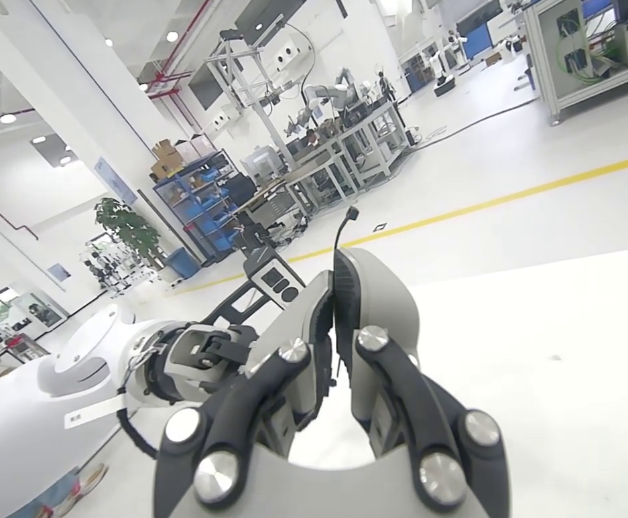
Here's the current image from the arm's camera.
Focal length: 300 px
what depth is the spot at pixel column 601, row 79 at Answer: 212.5cm or so.
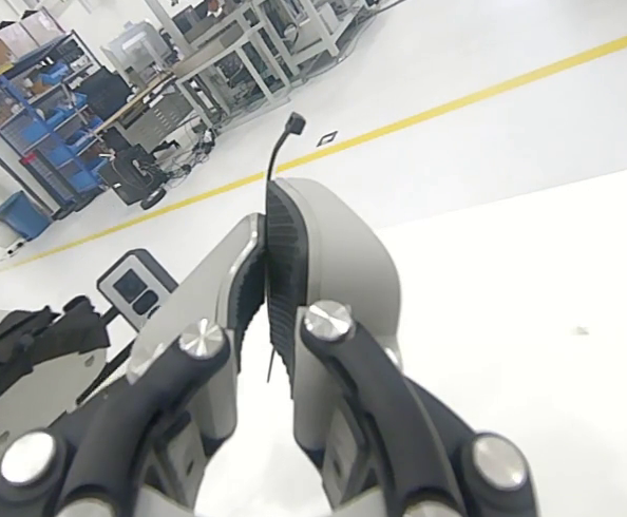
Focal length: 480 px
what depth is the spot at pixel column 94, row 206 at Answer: 437.1cm or so.
